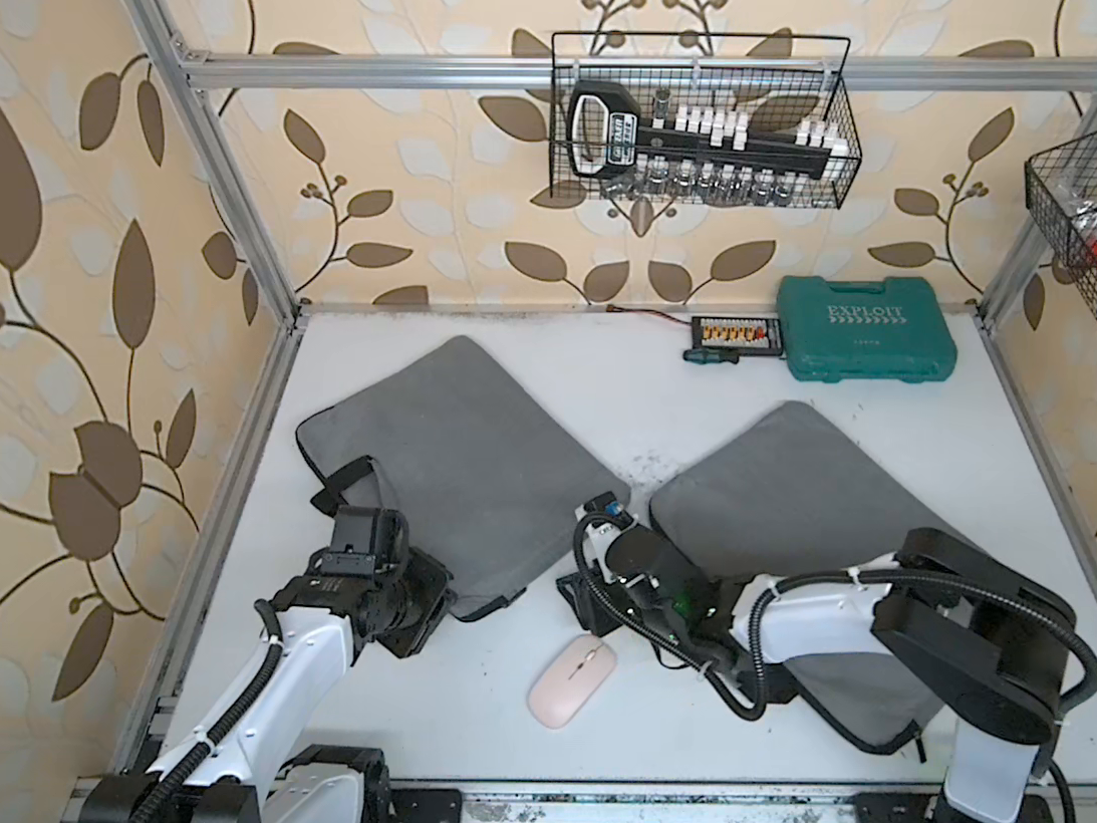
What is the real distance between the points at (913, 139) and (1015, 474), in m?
0.49
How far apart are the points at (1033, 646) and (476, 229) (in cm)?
90.5
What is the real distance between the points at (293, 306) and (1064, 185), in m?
1.14
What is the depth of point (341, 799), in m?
0.62
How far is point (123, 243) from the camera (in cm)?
85.7
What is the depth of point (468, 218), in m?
1.13
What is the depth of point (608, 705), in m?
0.84
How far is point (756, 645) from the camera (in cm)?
64.3
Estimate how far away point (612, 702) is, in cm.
84.3
